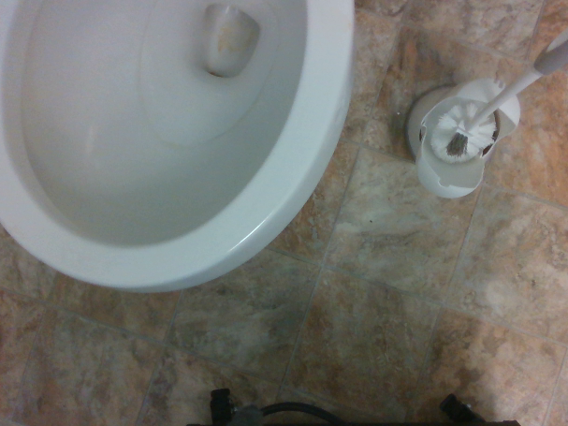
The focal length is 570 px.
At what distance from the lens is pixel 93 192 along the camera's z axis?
1.968ft

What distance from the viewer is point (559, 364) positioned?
0.845 metres

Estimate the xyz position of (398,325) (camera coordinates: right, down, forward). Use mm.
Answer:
(171, 169, 855)

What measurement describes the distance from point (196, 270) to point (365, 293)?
421 millimetres

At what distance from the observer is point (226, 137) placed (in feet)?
2.139

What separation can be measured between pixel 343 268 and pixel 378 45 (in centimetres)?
34.1

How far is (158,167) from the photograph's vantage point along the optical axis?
0.645m

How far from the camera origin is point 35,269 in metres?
0.879

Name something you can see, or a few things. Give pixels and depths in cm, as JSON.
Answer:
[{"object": "brush", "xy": [463, 131], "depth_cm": 74.1}]

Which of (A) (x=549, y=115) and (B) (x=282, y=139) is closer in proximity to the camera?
(B) (x=282, y=139)

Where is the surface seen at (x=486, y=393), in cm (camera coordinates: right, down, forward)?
(30.0, 26.8, 85.0)

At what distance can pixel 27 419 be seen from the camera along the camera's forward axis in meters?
0.886

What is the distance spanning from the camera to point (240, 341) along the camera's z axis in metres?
0.867

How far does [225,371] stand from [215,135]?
390 mm

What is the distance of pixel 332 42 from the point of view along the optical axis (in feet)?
1.670

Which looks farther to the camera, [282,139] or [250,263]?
[250,263]

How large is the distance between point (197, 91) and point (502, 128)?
39.1 cm
